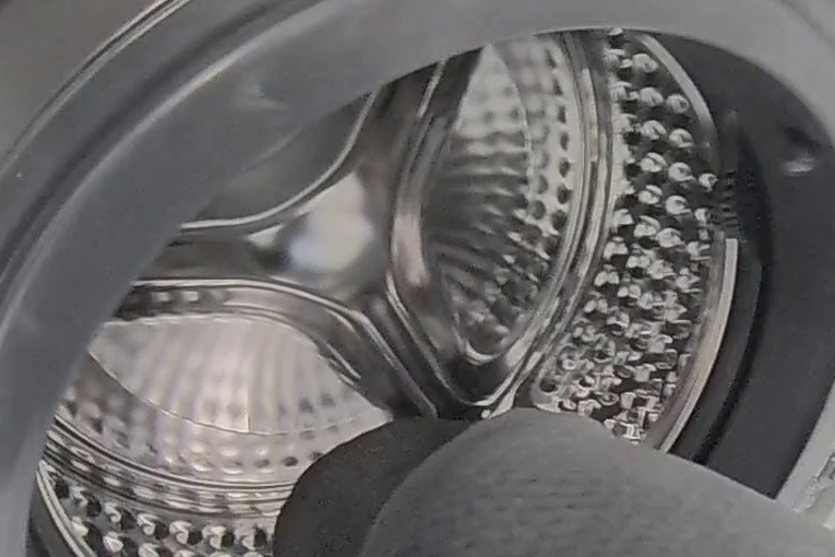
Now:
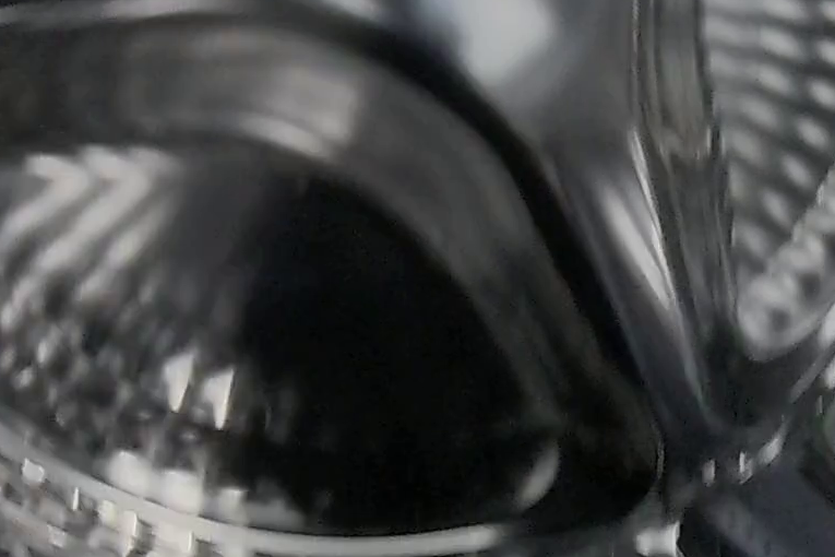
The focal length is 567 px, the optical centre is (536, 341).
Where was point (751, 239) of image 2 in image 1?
[465, 317]
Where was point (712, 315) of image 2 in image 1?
[450, 349]
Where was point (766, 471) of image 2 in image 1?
[490, 426]
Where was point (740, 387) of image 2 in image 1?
[471, 386]
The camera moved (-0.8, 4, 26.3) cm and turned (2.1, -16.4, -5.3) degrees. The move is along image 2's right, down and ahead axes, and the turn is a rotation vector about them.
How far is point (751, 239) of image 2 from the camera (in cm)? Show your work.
Same point in image 1: (465, 317)
Lens distortion: too large to triangulate
Depth ~ 22.3 cm
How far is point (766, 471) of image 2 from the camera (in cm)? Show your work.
Same point in image 1: (490, 426)
Lens distortion: too large to triangulate
Depth ~ 24.5 cm
